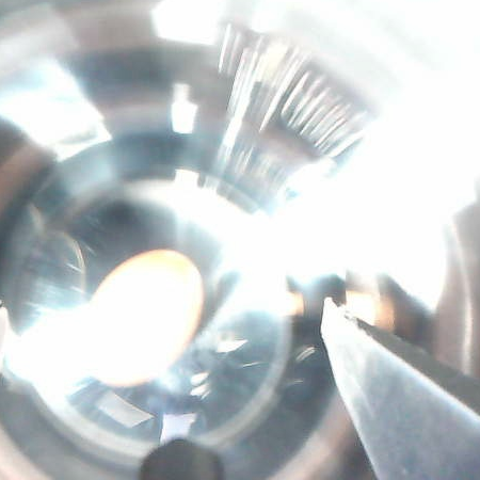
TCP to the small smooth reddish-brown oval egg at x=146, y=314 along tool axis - 11 centimeters
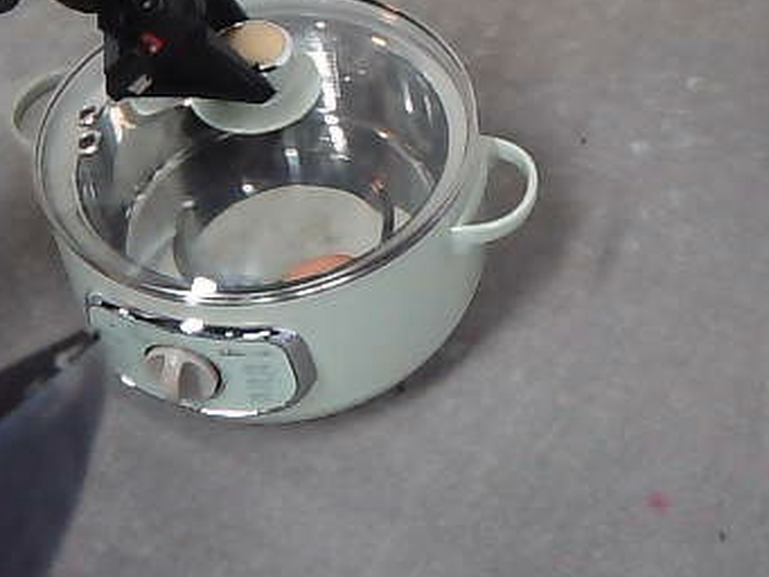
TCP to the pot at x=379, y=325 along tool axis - 35 centimeters
